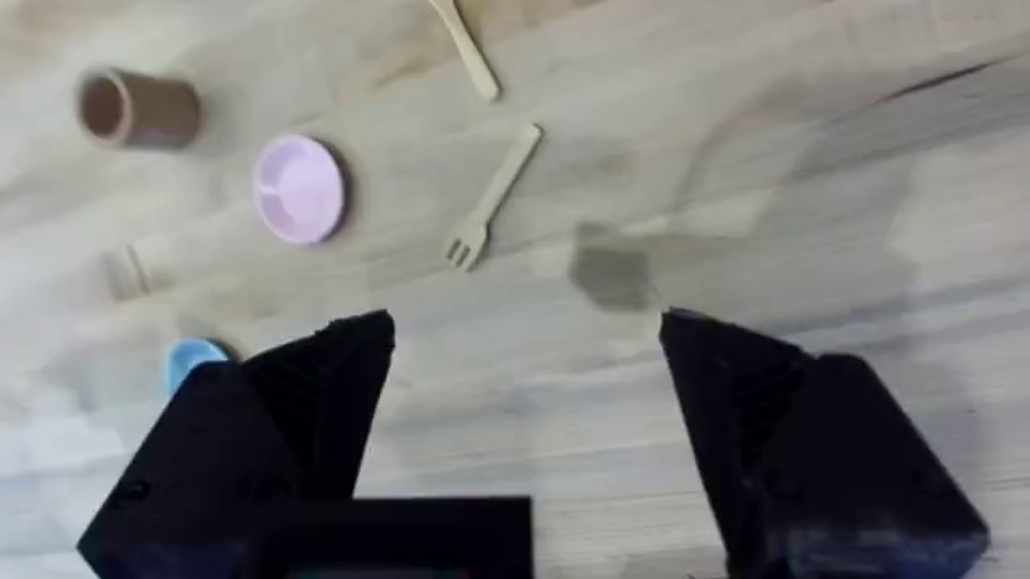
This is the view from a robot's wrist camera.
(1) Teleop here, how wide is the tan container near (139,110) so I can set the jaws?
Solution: Roughly 2.1 inches
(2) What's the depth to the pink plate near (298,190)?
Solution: Roughly 17.6 inches
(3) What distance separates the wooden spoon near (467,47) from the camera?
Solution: Roughly 15.3 inches
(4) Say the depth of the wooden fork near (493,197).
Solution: Roughly 15.8 inches
